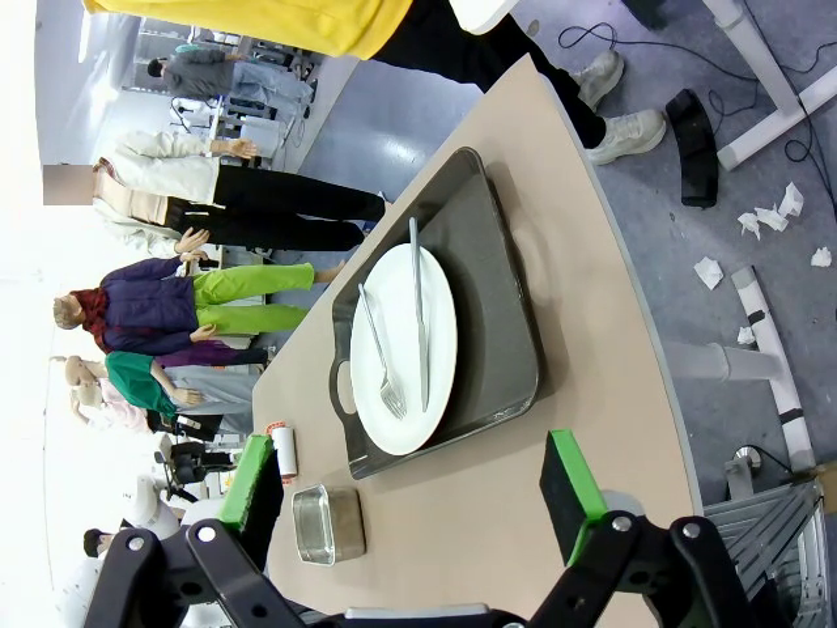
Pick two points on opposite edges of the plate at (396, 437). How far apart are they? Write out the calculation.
Physical size ≈ 25.8 cm
Edge pixels: (404, 245), (404, 454)
Size in the image = 454 − 245 = 209 px
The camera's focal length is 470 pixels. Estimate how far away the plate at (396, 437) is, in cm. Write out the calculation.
Depth = focal length × physical size ÷ size in the image = 470 × 25.8 ÷ 209 = 58.0 cm
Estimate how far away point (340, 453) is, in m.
0.762
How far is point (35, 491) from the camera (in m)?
3.204
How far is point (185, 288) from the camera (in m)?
2.507
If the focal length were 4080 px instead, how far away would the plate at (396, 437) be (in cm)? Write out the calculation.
Depth = focal length × physical size ÷ size in the image = 4080 × 25.8 ÷ 209 = 503.7 cm
